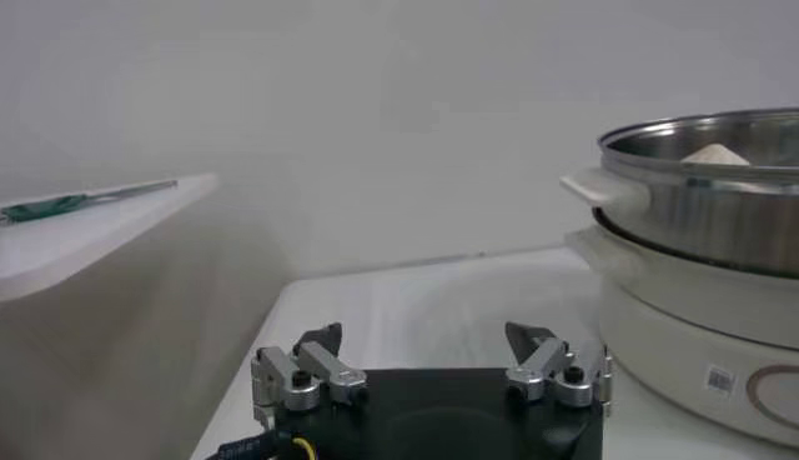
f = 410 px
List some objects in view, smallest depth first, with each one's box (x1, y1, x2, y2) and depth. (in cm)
stainless steel steamer basket: [562, 109, 799, 278], 27.2 cm
white tray: [0, 175, 217, 301], 29.9 cm
white electric steamer pot: [562, 109, 799, 448], 30.0 cm
green handled tool: [0, 180, 177, 224], 44.1 cm

